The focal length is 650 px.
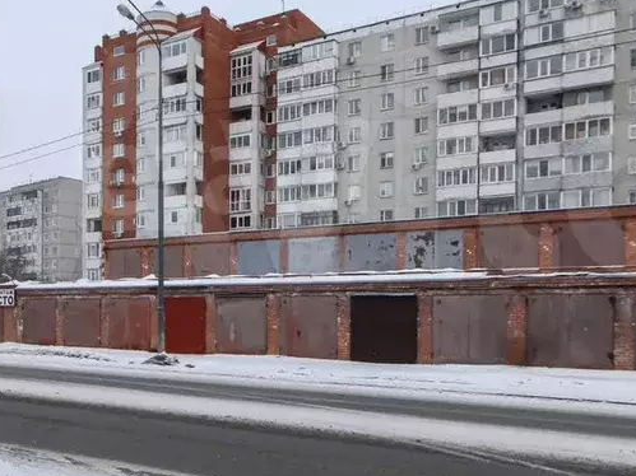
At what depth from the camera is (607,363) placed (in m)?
21.6

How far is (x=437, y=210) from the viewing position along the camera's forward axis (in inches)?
2010

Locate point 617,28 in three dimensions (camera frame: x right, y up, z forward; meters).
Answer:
(19.57, 13.97, 45.12)

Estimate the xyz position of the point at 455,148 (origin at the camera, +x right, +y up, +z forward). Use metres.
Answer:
(10.02, 6.76, 49.82)

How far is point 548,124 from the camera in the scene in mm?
47059

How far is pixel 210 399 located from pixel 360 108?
141 feet

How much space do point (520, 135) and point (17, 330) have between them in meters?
35.5

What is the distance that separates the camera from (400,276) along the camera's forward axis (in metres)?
24.0

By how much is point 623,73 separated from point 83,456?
4642 cm

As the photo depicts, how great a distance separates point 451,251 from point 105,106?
142ft

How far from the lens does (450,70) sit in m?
50.0

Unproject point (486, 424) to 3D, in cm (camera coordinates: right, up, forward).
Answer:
(267, -299, 1140)

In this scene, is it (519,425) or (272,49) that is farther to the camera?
(272,49)

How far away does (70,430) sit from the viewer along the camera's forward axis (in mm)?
10035

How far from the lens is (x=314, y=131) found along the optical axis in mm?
53893

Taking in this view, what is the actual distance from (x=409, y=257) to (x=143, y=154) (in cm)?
3490

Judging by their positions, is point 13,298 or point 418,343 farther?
point 13,298

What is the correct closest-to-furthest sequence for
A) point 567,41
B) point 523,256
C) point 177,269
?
1. point 523,256
2. point 177,269
3. point 567,41

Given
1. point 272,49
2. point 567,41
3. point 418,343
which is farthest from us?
point 272,49

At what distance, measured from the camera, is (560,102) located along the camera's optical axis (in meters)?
47.7

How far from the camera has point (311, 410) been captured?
40.7ft

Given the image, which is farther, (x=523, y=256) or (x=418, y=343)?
(x=523, y=256)

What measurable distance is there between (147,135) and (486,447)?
5320cm
